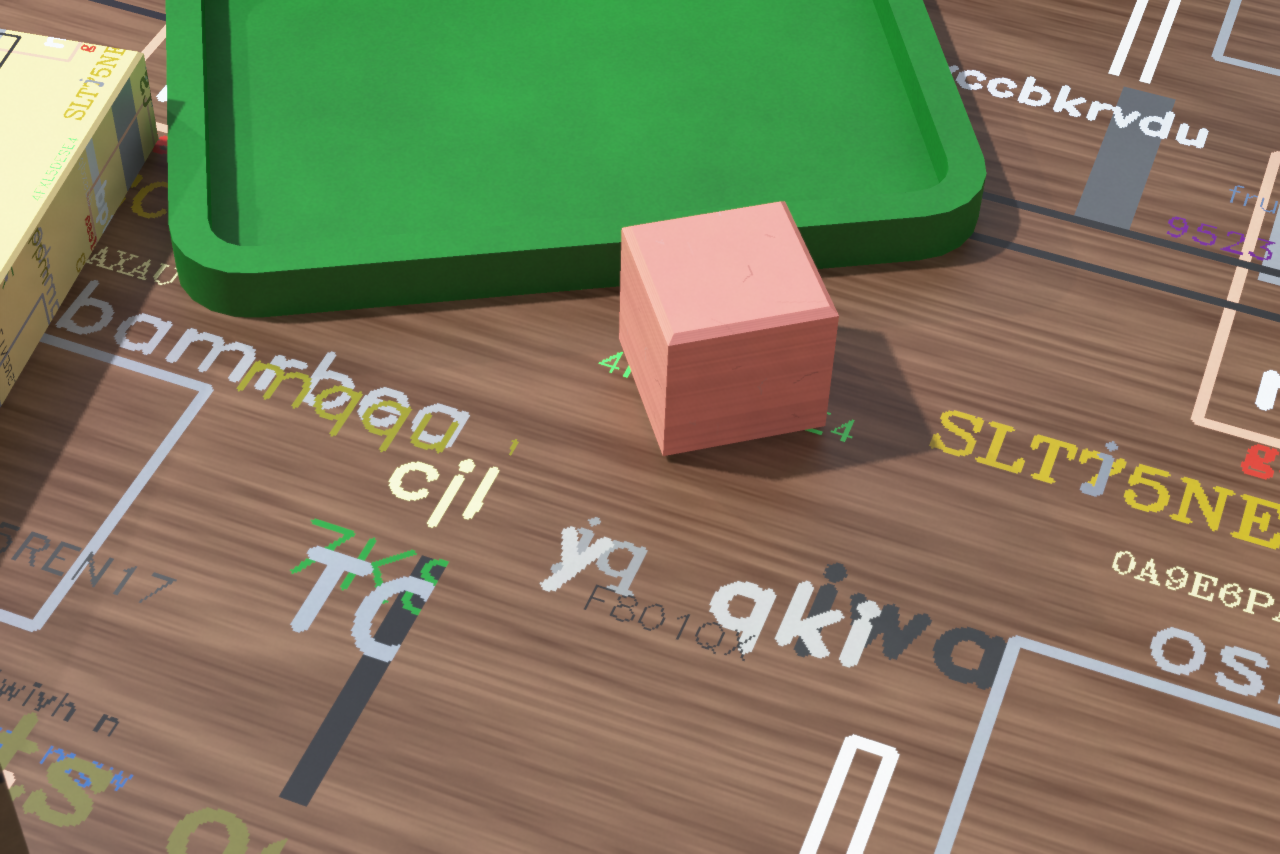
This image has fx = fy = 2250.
Question: What is the depth value of the block at pixel (726, 327) in cm? A rough figure will do.
Answer: 37 cm.

Question: How far apart, point to point, are the block at pixel (726, 327) and the spot at (225, 126) in cm? A rough figure will do.
Answer: 13 cm.

Question: what depth is the spot at (225, 126) at
Answer in cm. A rough figure will do.
Answer: 44 cm.

Question: Distance between the spot at (63, 4) and the spot at (297, 151) please
Answer in cm. A rough figure will do.
Answer: 7 cm.

Question: Please tell me the depth of the spot at (148, 342) as seen from the camera. Answer in cm. A rough figure will do.
Answer: 40 cm.

Question: Say the depth of the spot at (63, 4). Answer in cm. A rough figure will do.
Answer: 47 cm.

Question: Find the distance between the spot at (297, 151) and the camera. Answer in cm. A rough figure will do.
Answer: 44 cm.

